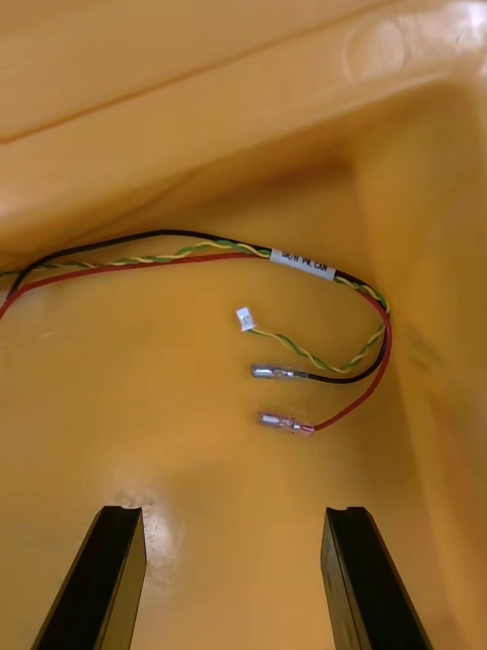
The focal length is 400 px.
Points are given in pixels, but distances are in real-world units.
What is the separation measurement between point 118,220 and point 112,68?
0.177 ft

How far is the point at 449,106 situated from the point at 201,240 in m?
0.09

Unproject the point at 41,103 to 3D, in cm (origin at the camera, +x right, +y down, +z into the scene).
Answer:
(-3.5, -4.0, 7.1)

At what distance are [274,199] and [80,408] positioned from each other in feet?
0.36

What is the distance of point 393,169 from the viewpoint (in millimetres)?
118

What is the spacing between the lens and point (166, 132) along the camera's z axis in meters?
0.07

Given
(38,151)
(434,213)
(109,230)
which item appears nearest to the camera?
(38,151)

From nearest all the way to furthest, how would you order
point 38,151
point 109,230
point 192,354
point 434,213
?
point 38,151, point 434,213, point 109,230, point 192,354

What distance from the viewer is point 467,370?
0.12m

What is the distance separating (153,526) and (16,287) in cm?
11.5

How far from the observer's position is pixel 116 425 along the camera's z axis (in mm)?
161

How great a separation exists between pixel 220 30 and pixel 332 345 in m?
0.11

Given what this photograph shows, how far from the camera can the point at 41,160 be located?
0.242ft

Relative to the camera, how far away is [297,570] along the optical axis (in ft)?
0.61

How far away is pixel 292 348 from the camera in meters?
0.15

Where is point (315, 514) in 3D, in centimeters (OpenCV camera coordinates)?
(3.6, 8.4, 17.8)

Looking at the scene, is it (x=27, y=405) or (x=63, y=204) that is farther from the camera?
(x=27, y=405)

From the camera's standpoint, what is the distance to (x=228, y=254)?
0.476 feet

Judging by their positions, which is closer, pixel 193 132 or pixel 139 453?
pixel 193 132

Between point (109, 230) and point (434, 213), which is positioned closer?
point (434, 213)

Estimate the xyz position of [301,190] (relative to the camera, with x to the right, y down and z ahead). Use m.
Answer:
(0.024, -0.047, 0.141)

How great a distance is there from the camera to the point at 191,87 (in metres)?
0.07
